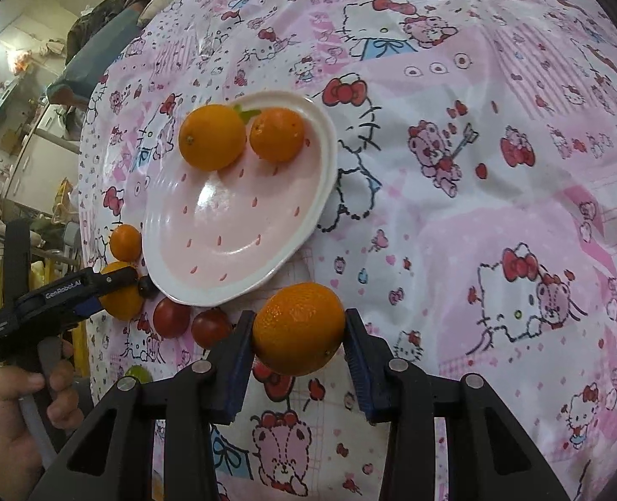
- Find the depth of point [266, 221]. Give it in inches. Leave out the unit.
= 7.7
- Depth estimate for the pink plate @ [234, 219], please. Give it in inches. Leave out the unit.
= 8.3
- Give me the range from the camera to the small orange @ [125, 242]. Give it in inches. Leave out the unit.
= 9.3
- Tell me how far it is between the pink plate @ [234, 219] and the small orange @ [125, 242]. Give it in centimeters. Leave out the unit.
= 14.1
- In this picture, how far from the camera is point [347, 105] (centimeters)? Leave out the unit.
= 17.8
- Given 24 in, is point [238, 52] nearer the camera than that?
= yes
